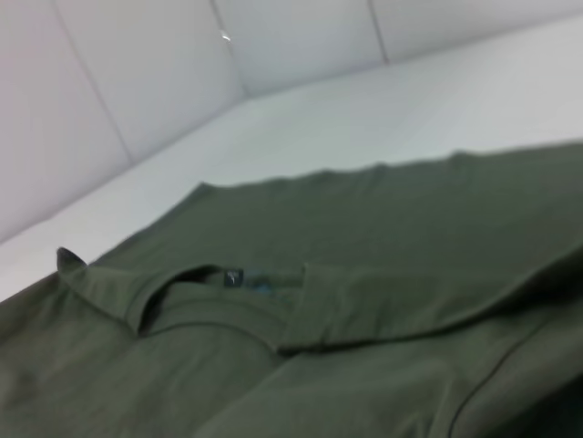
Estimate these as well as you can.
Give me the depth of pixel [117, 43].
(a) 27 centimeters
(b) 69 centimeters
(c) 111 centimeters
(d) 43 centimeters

c

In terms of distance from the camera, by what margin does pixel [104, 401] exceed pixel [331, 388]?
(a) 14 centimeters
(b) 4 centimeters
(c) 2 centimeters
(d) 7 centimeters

d

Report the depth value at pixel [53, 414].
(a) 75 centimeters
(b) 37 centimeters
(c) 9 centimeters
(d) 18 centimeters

b

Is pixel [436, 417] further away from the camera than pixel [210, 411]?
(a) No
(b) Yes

a

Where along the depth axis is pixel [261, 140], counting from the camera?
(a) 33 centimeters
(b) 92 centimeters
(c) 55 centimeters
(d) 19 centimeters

b

